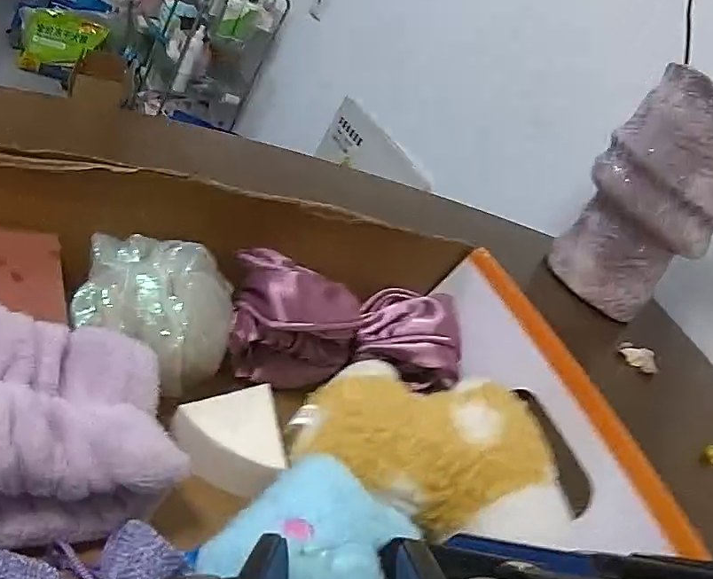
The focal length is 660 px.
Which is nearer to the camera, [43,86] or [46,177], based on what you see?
[46,177]

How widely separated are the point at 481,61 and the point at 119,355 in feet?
3.597

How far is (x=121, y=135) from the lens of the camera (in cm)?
41.4

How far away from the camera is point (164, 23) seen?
203.7 centimetres

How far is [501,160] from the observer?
42.18 inches

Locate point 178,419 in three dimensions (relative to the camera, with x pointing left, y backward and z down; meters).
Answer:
(0.062, -0.220, 0.044)

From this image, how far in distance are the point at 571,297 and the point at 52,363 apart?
1.662ft

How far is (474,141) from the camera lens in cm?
113.1

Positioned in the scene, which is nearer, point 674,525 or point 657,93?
point 674,525

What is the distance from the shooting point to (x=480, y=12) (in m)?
1.173

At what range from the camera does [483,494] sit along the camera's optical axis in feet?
0.720

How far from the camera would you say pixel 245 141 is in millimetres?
500

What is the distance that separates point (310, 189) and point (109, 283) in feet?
0.927

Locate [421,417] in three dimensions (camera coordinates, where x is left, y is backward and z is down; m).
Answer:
(-0.023, -0.227, 0.044)

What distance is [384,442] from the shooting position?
0.214 m

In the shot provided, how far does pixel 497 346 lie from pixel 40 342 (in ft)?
0.687

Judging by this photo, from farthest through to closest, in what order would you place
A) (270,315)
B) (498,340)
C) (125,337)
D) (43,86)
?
(43,86), (498,340), (270,315), (125,337)

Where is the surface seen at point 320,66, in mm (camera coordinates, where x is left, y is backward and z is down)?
(89, -1630, -573)

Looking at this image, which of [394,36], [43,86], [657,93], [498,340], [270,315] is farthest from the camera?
[43,86]

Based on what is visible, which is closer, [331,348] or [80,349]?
[80,349]

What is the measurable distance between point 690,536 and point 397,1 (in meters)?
1.409

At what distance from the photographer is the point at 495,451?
22.8cm

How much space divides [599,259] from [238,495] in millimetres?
460
